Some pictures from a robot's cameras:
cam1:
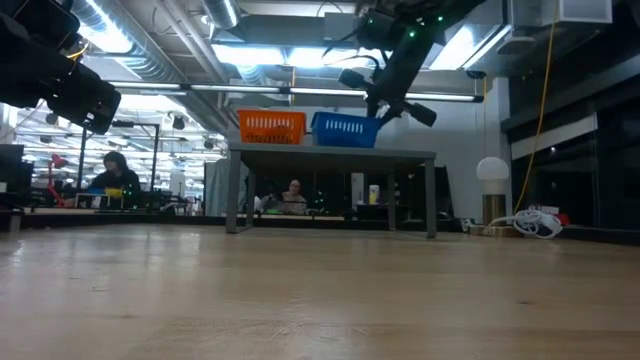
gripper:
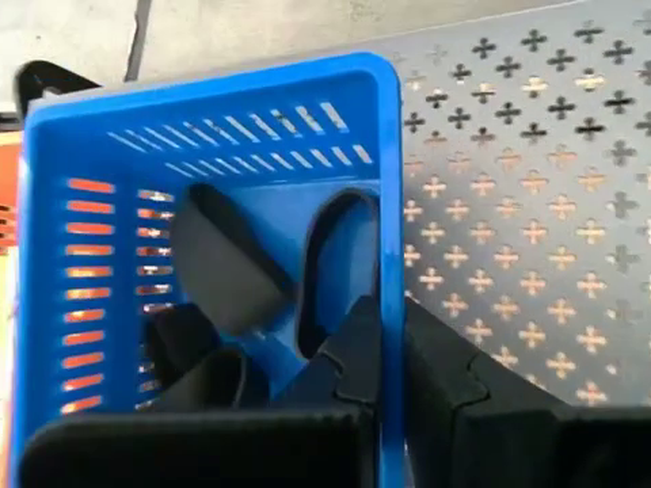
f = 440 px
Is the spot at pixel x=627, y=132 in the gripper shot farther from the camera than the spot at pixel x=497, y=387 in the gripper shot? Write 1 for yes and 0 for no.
1
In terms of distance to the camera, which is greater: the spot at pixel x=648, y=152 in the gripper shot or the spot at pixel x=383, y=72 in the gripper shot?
I think the spot at pixel x=648, y=152 in the gripper shot.
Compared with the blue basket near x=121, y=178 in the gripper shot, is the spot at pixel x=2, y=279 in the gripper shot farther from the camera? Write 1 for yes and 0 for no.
1
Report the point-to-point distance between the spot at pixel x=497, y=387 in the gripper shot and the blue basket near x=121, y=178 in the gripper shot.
Straight line: 14.4 centimeters.
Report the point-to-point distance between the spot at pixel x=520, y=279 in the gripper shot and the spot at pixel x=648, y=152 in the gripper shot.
Straight line: 5.1 centimeters.
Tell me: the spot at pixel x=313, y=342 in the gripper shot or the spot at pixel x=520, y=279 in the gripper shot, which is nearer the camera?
Should be the spot at pixel x=520, y=279 in the gripper shot.
